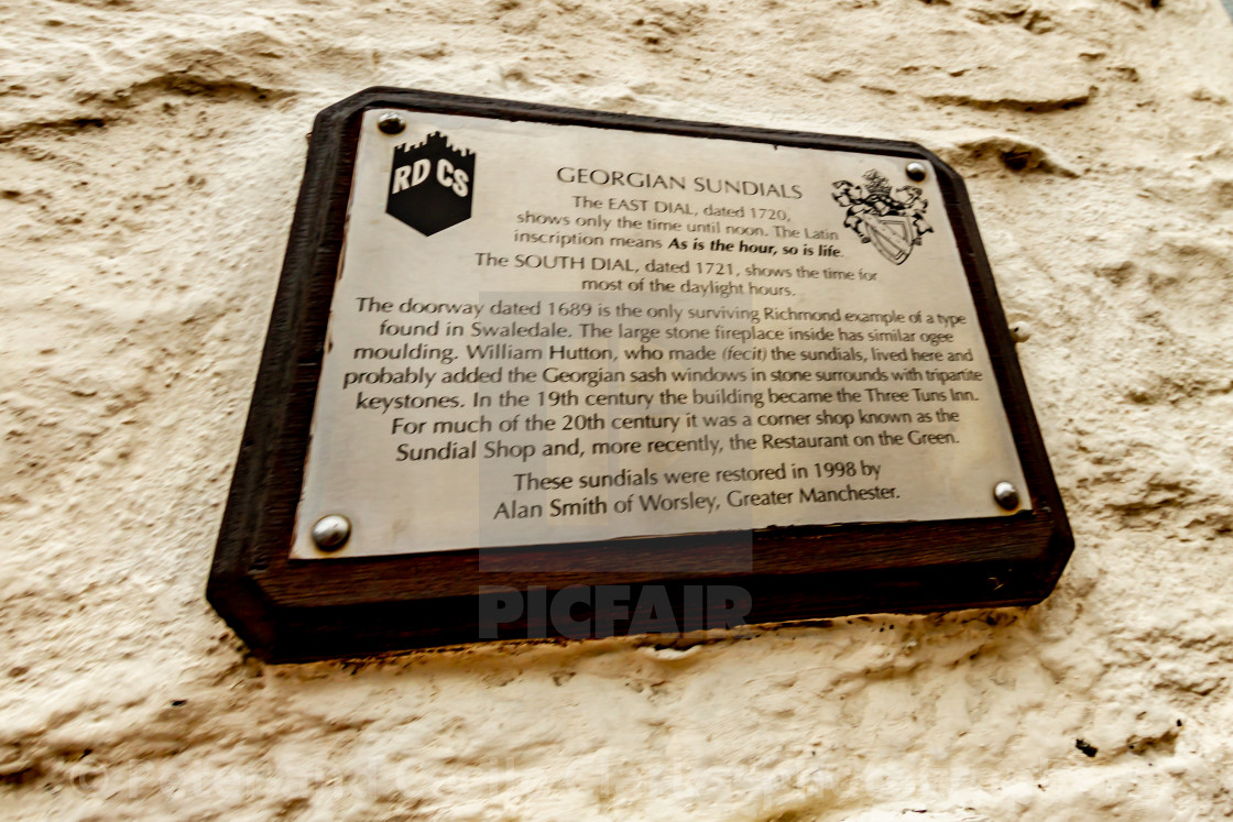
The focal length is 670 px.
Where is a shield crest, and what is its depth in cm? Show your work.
Position in the image: (884, 215)
Edges: (838, 181), (920, 242)
Size in pixels = √((920 - 838)² + (242 - 181)²) = 102 px
Physical size ≈ 5.7 cm
Depth = focal length · physical size / size in pixels = 670 · 5.7 / 102 = 37.4 cm
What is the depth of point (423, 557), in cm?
26.3
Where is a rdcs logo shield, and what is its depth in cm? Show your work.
Position in the image: (430, 185)
Edges: (419, 232), (443, 135)
Size in pixels = √((443 - 419)² + (232 - 135)²) = 100 px
Physical size ≈ 4.8 cm
Depth = focal length · physical size / size in pixels = 670 · 4.8 / 100 = 32.2 cm
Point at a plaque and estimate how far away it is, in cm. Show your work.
Position in the image: (622, 384)
Edges: (258, 391), (1023, 384)
Size in pixels = √((1023 - 258)² + (391 - 384)²) = 765 px
Physical size ≈ 34.4 cm
Depth = focal length · physical size / size in pixels = 670 · 34.4 / 765 = 30.1 cm
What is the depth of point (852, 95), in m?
0.453
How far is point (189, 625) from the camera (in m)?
0.264
